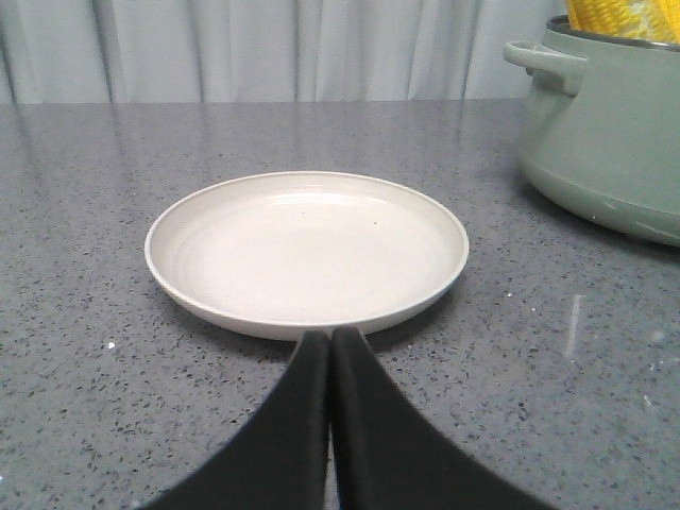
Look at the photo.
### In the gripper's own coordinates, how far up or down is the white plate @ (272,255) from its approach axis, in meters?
0.067 meters down

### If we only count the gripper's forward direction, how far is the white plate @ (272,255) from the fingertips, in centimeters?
21.2 centimeters

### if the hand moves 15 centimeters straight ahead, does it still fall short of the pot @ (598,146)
yep

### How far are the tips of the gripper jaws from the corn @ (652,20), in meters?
0.347 meters

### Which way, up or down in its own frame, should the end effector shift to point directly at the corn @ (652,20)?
up

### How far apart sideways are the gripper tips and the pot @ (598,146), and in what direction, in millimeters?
180 millimeters to the right

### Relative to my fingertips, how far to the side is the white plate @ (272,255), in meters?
0.032 meters to the left

